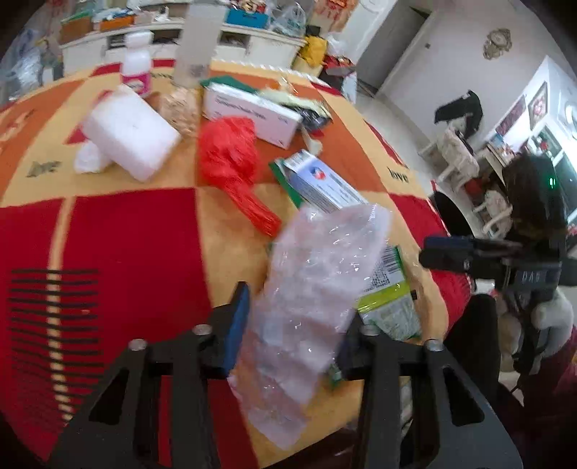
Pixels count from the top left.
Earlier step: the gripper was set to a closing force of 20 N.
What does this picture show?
A black robot gripper is over a table with a colourful striped cloth, with packets, boxes and other items spread across it.
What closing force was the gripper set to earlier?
20 N
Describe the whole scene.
A table covered with a red, orange and yellow striped cloth holds boxes, wrappers, a bottle and a crumpled red item. Black gripper fingers are at the bottom of the view, with a pale, crumpled item in front of them. Another black robotic hand is at the right, and a cluttered white surface and chairs are in the background.
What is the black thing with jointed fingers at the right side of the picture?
It is a robotic hand.
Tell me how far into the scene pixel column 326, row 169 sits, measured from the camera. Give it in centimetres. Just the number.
23.7
